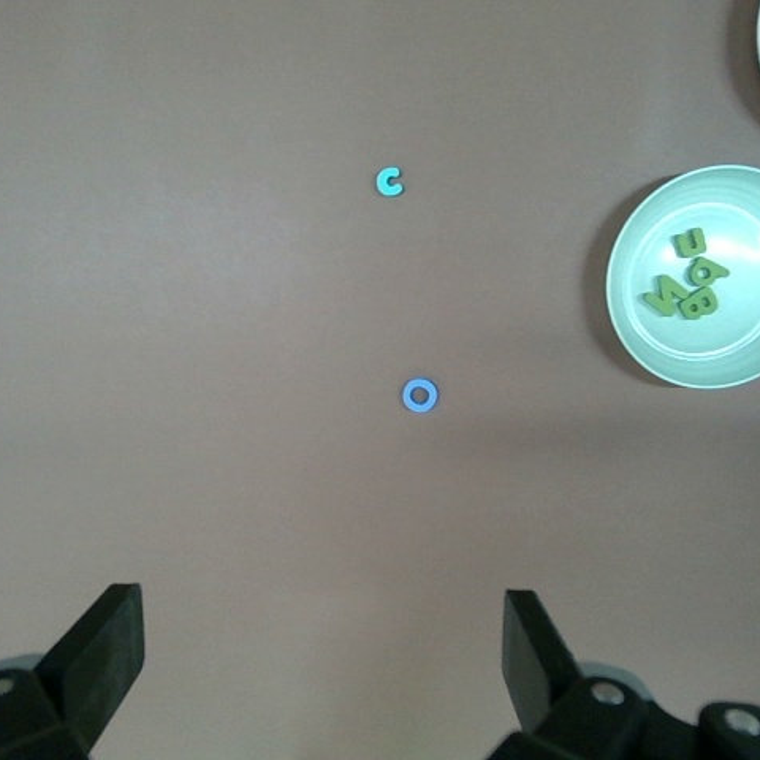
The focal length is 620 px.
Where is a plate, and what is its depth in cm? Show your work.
Position in the image: (722, 262)
Endpoints: (718, 167), (718, 387)
Apparent size = 387 − 167 = 220 px
Actual size ≈ 19.7 cm
Distance = focal length × actual size / apparent size = 620 × 19.7 / 220 = 55.5 cm
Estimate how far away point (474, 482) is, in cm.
61.3
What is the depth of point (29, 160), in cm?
57.6
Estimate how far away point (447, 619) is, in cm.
63.9
